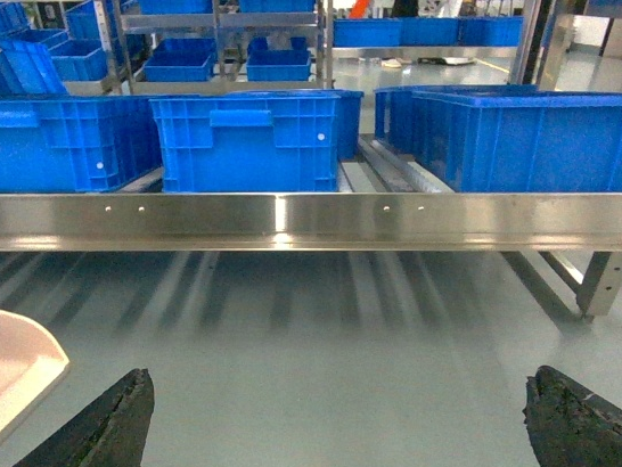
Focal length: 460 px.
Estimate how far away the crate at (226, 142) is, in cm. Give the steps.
Actual size ≈ 29.7 cm
Endpoints: (162, 144), (336, 140)
Size in the image = √((336 - 162)² + (144 - 140)²) = 174 px
Depth = focal length × actual size / size in the image = 460 × 29.7 / 174 = 78.5 cm
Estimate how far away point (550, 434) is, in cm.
8.9
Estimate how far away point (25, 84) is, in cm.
134.7
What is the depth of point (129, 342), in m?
1.017
